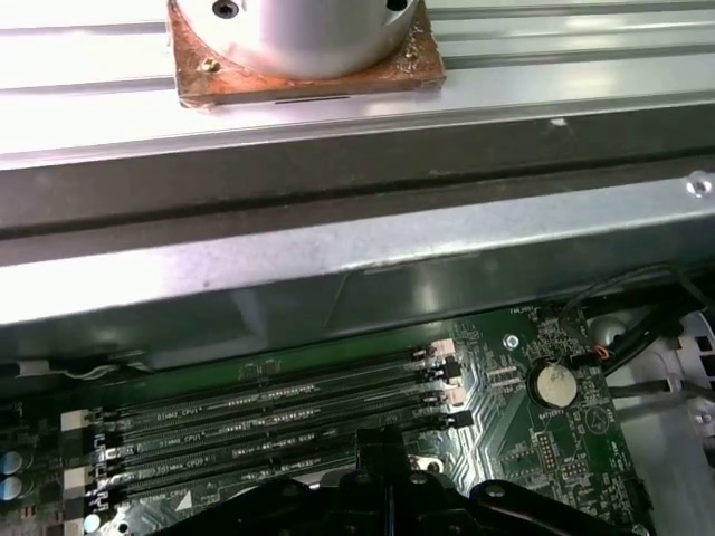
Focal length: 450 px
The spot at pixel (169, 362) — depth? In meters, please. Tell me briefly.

Relative to the camera, the spot at pixel (169, 362) sits at a depth of 0.180 m.

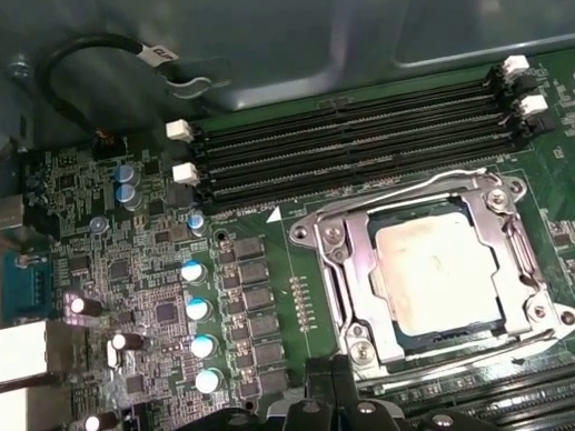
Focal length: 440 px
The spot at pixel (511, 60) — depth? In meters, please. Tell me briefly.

Relative to the camera, the spot at pixel (511, 60) sits at a depth of 0.183 m.

